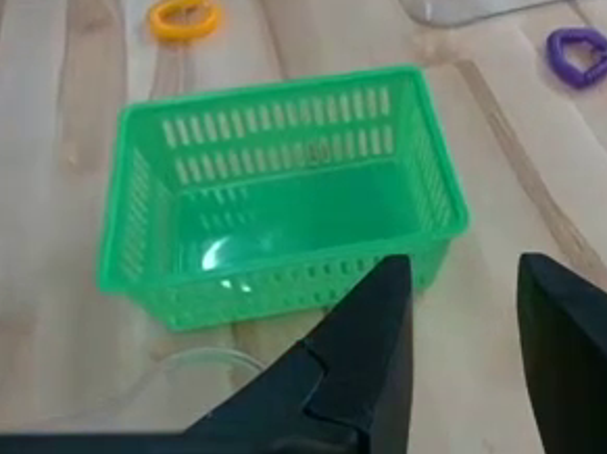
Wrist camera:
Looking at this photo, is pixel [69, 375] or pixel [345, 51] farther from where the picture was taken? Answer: pixel [345, 51]
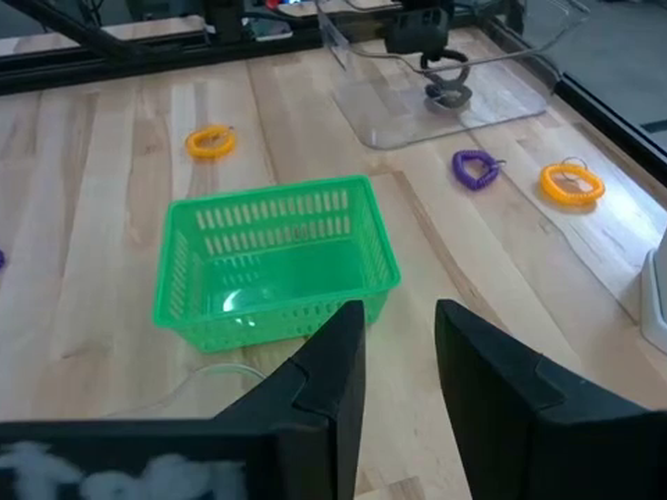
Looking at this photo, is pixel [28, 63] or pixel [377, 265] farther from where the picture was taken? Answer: pixel [28, 63]
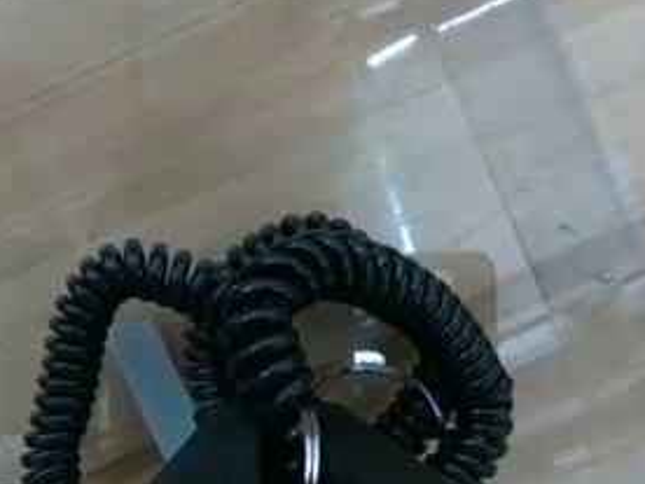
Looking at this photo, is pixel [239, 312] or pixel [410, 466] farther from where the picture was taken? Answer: pixel [239, 312]
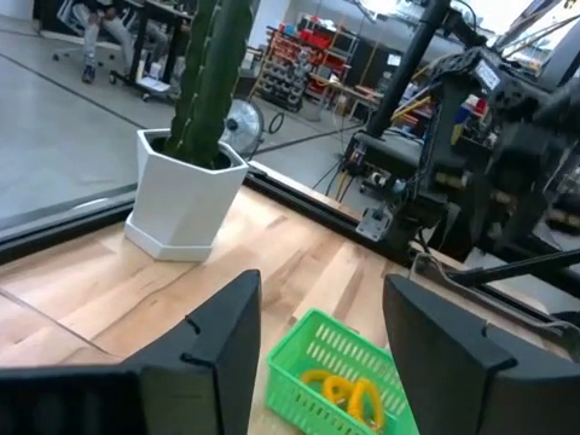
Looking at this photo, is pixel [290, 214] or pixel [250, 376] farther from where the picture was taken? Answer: pixel [290, 214]
